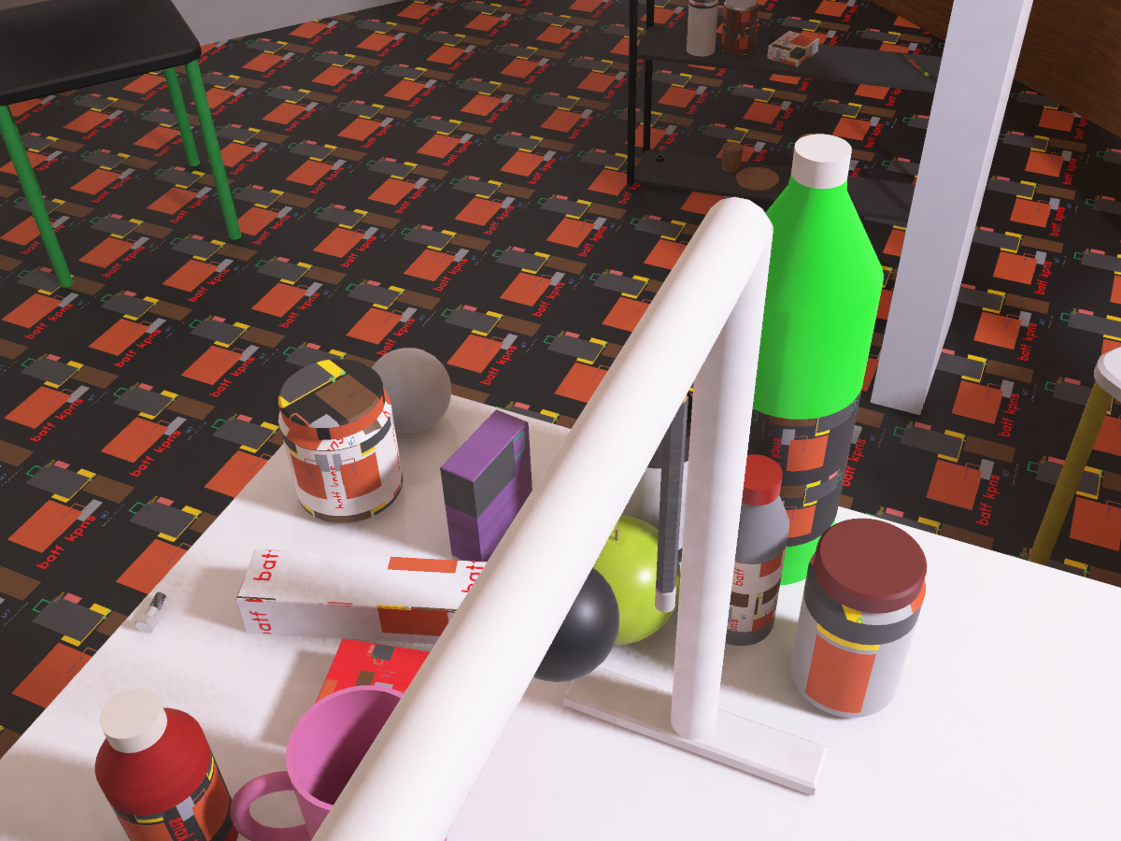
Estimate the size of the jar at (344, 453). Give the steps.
Physical size ≈ 11.8 cm
Endpoints: (321, 361), (361, 519)
Apparent size = √((361 - 321)² + (519 - 361)²) = 163 px
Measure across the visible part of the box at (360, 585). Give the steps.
Physical size ≈ 5.5 cm
Endpoints: (358, 638), (362, 555)
Apparent size = √((362 - 358)² + (638 - 555)²) = 83 px
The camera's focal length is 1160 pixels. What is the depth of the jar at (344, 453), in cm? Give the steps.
Depth = focal length · physical size / apparent size = 1160 · 11.8 / 163 = 84.0 cm
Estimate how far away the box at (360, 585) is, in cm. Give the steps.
Depth = focal length · physical size / apparent size = 1160 · 5.5 / 83 = 76.9 cm
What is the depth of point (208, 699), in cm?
73.8
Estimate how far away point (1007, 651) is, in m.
0.75
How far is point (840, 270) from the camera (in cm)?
63.3
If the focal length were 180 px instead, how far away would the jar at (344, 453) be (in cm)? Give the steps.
Depth = focal length · physical size / apparent size = 180 · 11.8 / 163 = 13.0 cm
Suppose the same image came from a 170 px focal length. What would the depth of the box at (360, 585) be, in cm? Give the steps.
Depth = focal length · physical size / apparent size = 170 · 5.5 / 83 = 11.3 cm
